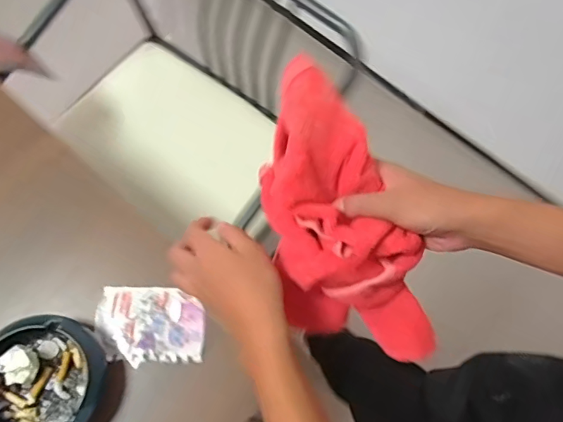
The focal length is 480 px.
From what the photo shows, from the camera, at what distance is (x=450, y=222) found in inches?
16.30

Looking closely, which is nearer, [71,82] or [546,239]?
[546,239]

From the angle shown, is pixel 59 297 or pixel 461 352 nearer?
pixel 59 297

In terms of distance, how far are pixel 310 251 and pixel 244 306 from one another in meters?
0.077

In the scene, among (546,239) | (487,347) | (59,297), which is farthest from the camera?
(487,347)

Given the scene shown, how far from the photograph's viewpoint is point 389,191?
0.432 m

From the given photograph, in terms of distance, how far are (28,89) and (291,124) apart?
20.56 inches

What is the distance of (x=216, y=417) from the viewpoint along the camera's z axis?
2.124 ft

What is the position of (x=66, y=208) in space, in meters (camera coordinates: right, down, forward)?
(-0.327, -0.003, 0.733)

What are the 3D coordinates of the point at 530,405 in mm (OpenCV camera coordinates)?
(226, 177, 439)

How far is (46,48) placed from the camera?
115.4 centimetres

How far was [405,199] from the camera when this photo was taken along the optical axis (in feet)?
1.399

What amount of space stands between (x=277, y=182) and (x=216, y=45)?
0.722 metres

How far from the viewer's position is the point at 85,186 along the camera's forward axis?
29.51 inches

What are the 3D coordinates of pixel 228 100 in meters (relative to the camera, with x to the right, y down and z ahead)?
(-0.108, -0.226, 0.989)

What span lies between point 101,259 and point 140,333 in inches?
8.94

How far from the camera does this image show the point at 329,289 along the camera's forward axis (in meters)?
0.445

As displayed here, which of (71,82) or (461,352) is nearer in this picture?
(461,352)

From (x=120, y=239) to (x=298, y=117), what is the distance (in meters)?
0.457

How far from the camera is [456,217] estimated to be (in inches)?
16.25

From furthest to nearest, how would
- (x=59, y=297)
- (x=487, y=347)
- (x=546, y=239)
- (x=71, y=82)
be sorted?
(x=71, y=82)
(x=487, y=347)
(x=59, y=297)
(x=546, y=239)

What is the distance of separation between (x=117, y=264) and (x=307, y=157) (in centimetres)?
45.6

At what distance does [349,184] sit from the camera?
17.01 inches
